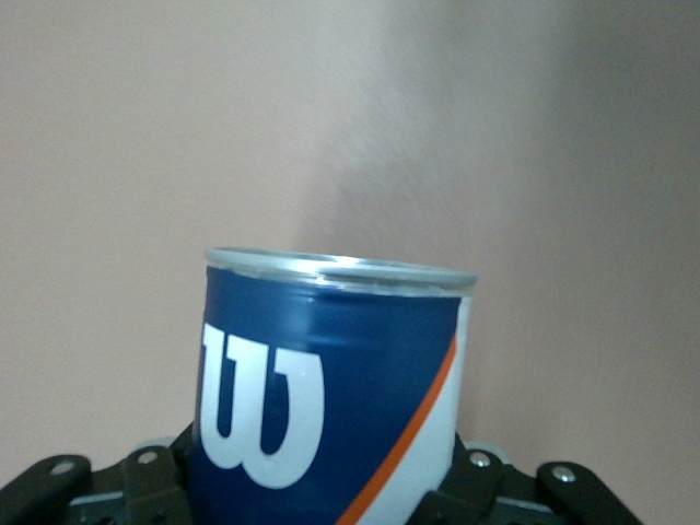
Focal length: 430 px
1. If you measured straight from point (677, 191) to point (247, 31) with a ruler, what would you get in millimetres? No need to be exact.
236 mm.
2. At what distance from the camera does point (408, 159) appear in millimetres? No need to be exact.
218 mm.
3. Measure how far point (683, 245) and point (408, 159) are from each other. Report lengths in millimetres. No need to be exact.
139 mm.
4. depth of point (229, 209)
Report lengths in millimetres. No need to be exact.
226 mm.
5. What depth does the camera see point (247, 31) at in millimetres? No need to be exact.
231 mm.
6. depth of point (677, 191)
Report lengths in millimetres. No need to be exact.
204 mm.
